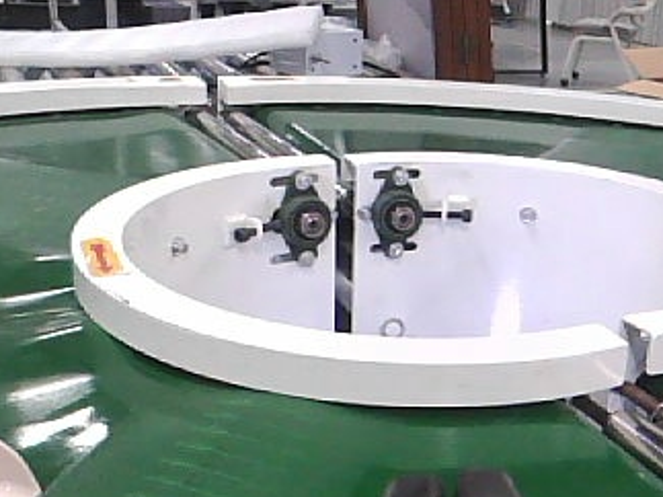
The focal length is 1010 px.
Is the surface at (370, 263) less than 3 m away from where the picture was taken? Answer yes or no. Yes
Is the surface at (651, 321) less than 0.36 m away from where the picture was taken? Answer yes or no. No
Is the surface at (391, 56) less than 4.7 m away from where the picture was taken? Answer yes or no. Yes
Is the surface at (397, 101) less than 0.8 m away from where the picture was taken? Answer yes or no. No
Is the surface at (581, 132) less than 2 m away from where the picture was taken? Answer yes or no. Yes
